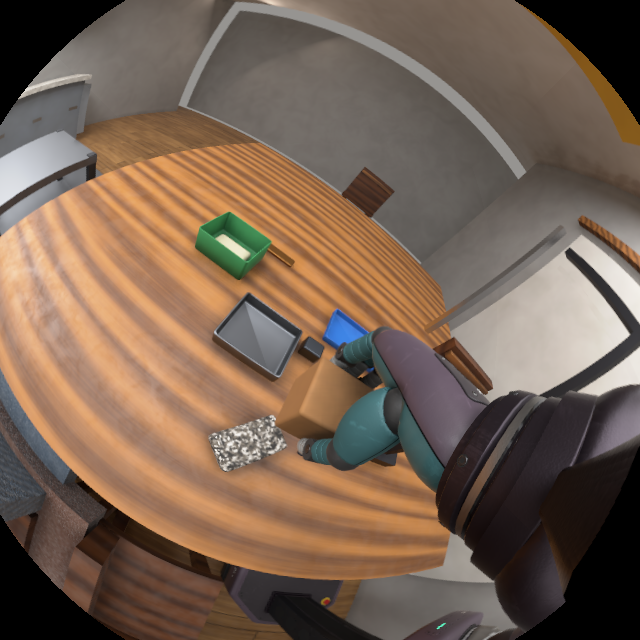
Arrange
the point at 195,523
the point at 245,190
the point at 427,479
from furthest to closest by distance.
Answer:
the point at 245,190
the point at 195,523
the point at 427,479

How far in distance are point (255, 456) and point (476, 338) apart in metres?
1.61

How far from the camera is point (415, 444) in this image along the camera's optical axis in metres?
0.07

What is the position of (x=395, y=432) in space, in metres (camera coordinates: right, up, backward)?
(0.033, -0.049, -0.087)

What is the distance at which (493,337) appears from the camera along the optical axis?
1.21m

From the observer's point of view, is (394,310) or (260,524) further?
(394,310)

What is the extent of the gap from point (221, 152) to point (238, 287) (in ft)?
2.94

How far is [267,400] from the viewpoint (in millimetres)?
426

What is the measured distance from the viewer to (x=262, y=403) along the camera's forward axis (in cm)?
41.7

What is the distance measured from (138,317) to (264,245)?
0.38 metres

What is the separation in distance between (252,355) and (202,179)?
715 mm

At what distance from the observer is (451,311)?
426mm

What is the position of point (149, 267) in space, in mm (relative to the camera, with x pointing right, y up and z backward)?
(-392, 121, -406)

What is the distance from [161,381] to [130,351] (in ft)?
0.28

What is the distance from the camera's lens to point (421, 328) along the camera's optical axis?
3.183 feet

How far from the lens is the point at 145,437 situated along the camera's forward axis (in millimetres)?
258

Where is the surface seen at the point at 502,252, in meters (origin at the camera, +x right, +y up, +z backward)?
(1.702, 0.629, -1.555)

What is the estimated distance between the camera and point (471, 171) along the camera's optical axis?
2652mm

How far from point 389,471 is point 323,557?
28.3 centimetres

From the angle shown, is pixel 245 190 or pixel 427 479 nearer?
pixel 427 479

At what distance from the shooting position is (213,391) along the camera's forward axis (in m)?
0.37

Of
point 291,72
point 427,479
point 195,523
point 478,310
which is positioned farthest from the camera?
point 291,72

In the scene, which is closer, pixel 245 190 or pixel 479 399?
pixel 479 399
